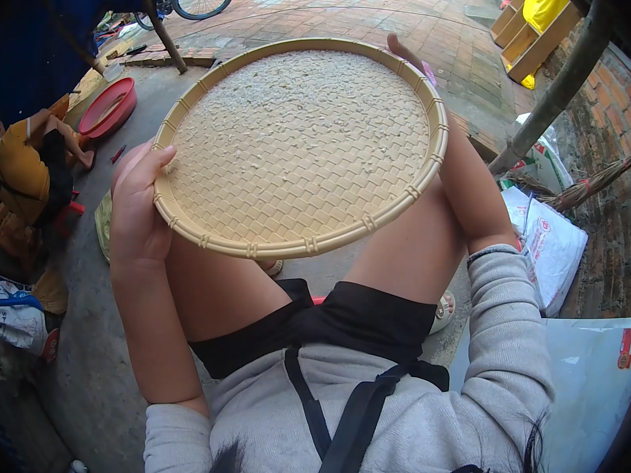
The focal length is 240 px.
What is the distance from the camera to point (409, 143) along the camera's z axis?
17.3 cm

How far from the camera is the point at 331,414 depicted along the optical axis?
179 millimetres

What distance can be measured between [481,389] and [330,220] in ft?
0.661

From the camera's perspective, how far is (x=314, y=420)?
0.173 m

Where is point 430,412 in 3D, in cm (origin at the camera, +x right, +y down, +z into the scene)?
(10.0, 15.2, 15.1)

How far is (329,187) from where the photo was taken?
166 mm

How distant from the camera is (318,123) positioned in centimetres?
18.9

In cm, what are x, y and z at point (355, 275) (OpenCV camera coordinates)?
(6.7, 6.6, 40.1)

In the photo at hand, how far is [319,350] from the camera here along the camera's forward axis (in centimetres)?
30.2

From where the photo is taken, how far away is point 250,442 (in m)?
0.153

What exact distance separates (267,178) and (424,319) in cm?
32.7

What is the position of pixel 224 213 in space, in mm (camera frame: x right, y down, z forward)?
(-67, -17, 170)

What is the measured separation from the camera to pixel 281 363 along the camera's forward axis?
26.1 cm

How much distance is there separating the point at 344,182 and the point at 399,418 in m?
0.197

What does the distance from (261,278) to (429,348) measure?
56.5 cm

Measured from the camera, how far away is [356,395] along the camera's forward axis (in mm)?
192

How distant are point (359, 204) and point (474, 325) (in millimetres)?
211
